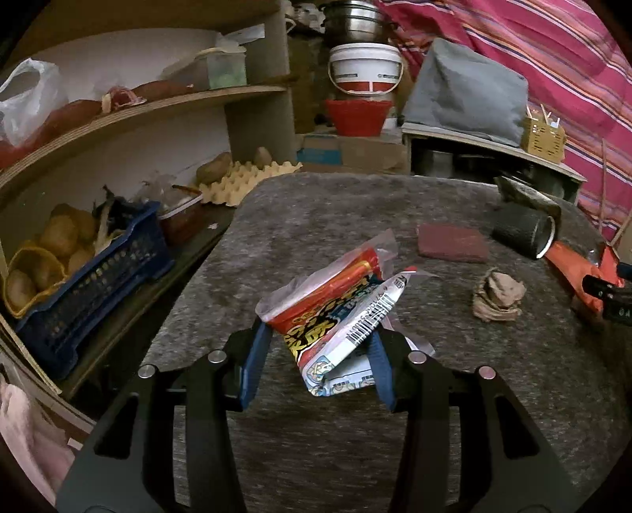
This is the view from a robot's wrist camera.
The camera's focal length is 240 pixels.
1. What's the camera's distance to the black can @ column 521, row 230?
8.5 inches
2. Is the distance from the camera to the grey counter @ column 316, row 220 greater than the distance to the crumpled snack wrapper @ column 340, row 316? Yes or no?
yes
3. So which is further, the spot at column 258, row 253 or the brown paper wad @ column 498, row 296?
the spot at column 258, row 253
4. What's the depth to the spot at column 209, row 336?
7.0 inches
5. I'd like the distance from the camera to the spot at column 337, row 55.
29.1 inches
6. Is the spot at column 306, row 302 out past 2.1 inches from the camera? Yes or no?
yes
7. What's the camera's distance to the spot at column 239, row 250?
10.7 inches
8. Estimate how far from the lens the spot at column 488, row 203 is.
13.0 inches
